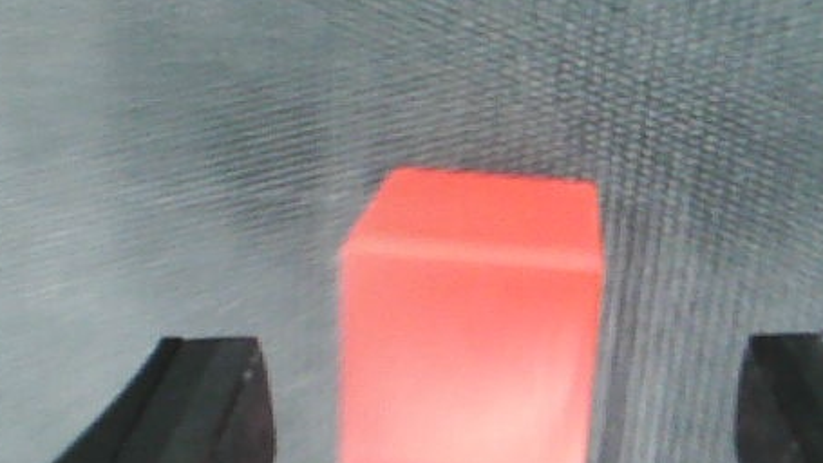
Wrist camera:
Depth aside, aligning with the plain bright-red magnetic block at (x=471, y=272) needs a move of 0.3 centimeters to the left and 1.7 centimeters up.
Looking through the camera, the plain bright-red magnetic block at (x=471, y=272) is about 11.3 centimeters away.
